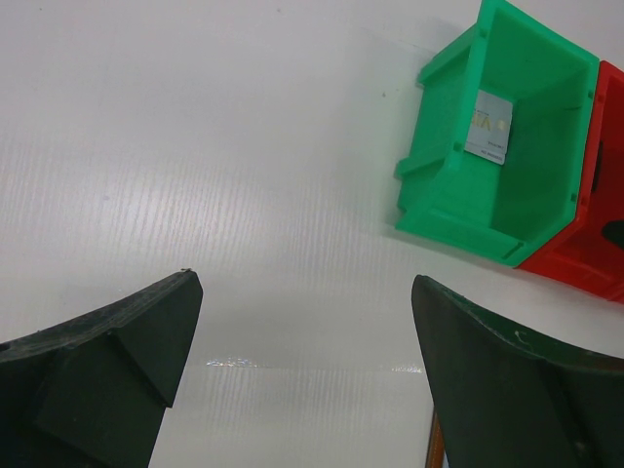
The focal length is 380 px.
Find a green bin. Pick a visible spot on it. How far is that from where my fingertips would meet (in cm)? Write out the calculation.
Where the fingertips would meet: pixel (304, 279), depth ≈ 15.0 cm
Green bin: pixel (492, 210), depth ≈ 36.0 cm
Forward = object depth - fingertip depth = 36.0 - 15.0 = 21.0 cm
Right of the fingertips ≈ 17.2 cm
Down from the fingertips ≈ -4.2 cm
Straight-line distance = √(forward² + right² + down²) = √(21.0² + 17.2² + (-4.2)²) = 27.5 cm
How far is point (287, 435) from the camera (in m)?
0.288
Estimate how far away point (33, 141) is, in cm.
24.9
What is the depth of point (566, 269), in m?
0.330
